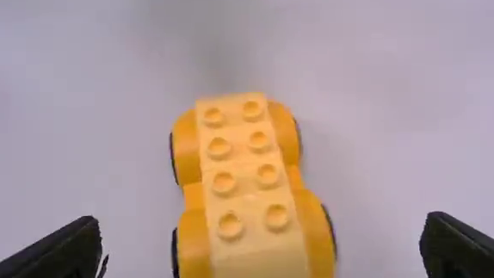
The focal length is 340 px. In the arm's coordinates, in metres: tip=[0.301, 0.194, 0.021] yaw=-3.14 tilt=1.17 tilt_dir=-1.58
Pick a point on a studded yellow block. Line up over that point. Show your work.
Studded yellow block: at (262, 258)
Where the gripper would land: (261, 260)
Gap right in the image ≈ 0.001 m
Gap up in the image ≈ 0.001 m
Image right, in the arm's axes = (cos(yaw), sin(yaw)) = (cos(-3.14), sin(-3.14)) = (-1.000, -0.002)
Image up, in the arm's axes = (-sin(yaw), cos(yaw)) = (0.002, -1.000)
Move = gap right · image right + gap up · image up = 0.001 · (-1.000, -0.002) + 0.001 · (0.002, -1.000) = (-0.001, -0.001) m
New position = tip + move = (0.301, 0.194) + (-0.001, -0.001) = (0.300, 0.193) m
Distance to move = √((-0.001)² + (-0.001)²) = 0.001 m
Lined up before the move (within 0.02 m)? 0.001 < 0.02, so yes
